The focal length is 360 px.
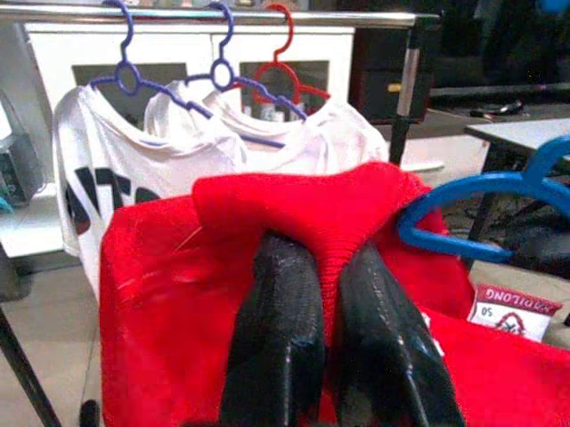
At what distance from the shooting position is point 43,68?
2.500 ft

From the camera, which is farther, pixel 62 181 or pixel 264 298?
pixel 62 181

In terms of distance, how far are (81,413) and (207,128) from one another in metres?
0.853

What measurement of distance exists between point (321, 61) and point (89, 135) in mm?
614

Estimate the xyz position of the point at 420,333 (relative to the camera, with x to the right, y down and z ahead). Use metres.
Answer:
(0.022, 0.020, 0.061)

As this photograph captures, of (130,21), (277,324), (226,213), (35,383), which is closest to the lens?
(277,324)

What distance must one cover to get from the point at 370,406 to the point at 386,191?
0.157ft

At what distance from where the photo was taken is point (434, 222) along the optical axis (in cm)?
12.4

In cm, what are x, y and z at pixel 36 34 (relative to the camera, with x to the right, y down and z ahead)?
(-51.3, -36.6, 73.7)

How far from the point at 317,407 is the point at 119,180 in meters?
0.521

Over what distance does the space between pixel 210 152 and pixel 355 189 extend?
0.378 m

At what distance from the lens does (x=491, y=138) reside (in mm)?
729

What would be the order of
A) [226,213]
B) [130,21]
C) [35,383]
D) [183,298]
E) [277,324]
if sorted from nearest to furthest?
[277,324] → [226,213] → [183,298] → [130,21] → [35,383]

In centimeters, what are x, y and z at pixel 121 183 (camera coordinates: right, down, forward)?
(-23.9, -4.3, 51.6)

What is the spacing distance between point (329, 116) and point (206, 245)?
422 mm

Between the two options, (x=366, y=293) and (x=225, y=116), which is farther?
(x=225, y=116)

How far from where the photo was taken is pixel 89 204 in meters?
0.546

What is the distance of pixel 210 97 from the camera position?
1.691 feet

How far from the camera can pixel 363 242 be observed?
0.241ft

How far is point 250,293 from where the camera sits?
0.219ft

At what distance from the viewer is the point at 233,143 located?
43.1 centimetres

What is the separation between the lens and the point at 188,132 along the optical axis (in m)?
0.515
